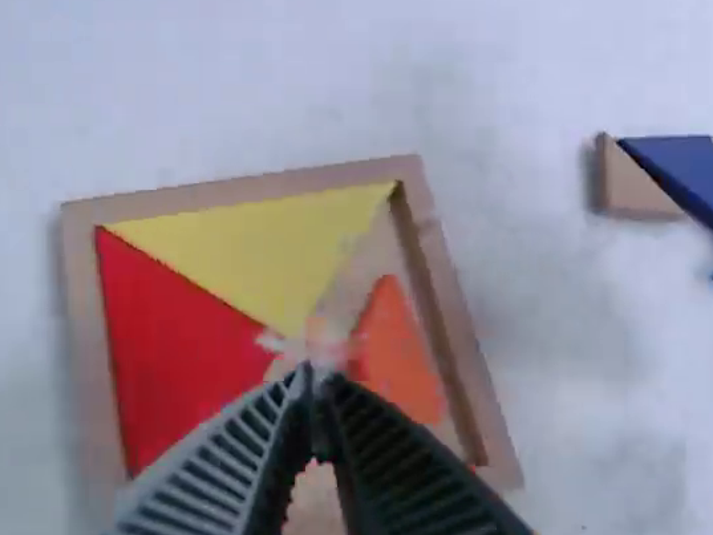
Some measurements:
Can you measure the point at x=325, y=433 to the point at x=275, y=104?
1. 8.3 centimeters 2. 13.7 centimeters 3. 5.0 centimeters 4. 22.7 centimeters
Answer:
2
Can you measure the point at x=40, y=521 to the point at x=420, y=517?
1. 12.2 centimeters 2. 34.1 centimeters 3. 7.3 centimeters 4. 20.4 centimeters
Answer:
1
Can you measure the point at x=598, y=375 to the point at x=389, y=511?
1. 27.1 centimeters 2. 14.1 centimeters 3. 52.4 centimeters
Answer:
2
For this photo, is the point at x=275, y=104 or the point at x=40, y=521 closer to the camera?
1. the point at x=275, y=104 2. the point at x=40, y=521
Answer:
2
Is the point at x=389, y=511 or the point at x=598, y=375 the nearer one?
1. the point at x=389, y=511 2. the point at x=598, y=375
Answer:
1
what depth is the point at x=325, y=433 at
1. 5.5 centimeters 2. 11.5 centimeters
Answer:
2
